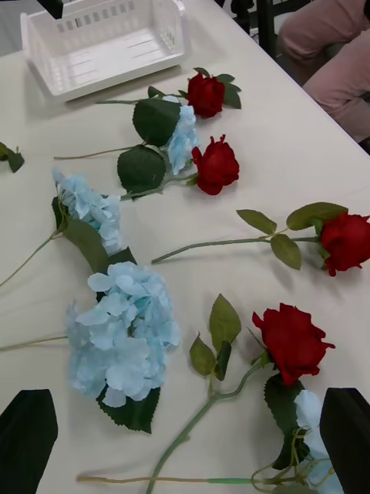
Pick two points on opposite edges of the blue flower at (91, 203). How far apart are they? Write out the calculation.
True size: about 13.6 cm
Edges: (55, 168), (118, 230)
Size in pixels = sqrt((118 - 55)^2 + (230 - 168)^2) = 88 px
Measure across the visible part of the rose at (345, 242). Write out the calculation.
True size: about 7.5 cm
Edges: (345, 212), (345, 270)
Size in pixels = 270 - 212 = 58 px
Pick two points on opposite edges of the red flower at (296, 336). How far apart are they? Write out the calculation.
True size: about 5.9 cm
Edges: (269, 351), (316, 327)
Size in pixels = sqrt((316 - 269)^2 + (351 - 327)^2) = 53 px
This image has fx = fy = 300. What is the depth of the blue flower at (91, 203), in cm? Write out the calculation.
Depth = focal length * true size / size in pixels = 300 * 13.6 / 88 = 46.4 cm
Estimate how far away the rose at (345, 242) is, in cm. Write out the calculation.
Depth = focal length * true size / size in pixels = 300 * 7.5 / 58 = 38.8 cm
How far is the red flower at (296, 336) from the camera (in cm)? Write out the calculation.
Depth = focal length * true size / size in pixels = 300 * 5.9 / 53 = 33.4 cm
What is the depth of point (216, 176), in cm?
50.0
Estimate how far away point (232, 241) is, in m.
0.466
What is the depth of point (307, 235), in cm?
46.1
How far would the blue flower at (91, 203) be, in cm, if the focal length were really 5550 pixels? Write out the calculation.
Depth = focal length * true size / size in pixels = 5550 * 13.6 / 88 = 857.7 cm
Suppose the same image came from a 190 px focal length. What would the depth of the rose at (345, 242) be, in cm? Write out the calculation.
Depth = focal length * true size / size in pixels = 190 * 7.5 / 58 = 24.6 cm
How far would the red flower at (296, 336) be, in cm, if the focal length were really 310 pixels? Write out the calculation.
Depth = focal length * true size / size in pixels = 310 * 5.9 / 53 = 34.5 cm
